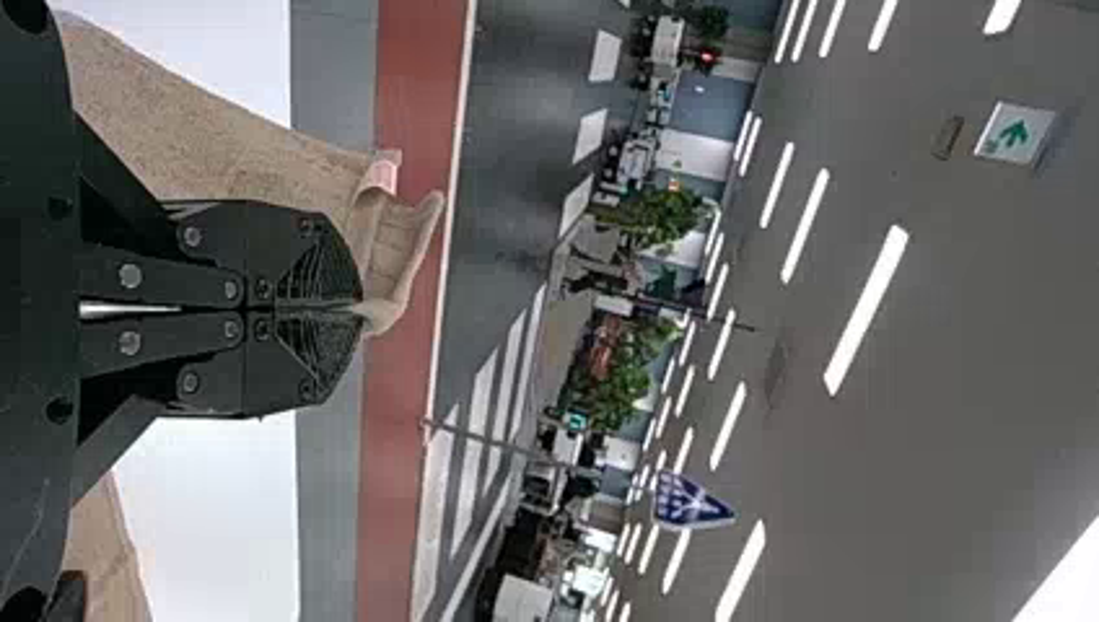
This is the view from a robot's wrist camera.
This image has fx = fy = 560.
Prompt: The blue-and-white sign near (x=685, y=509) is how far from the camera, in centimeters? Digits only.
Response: 331.4

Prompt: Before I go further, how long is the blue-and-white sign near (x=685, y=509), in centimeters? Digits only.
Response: 44.6

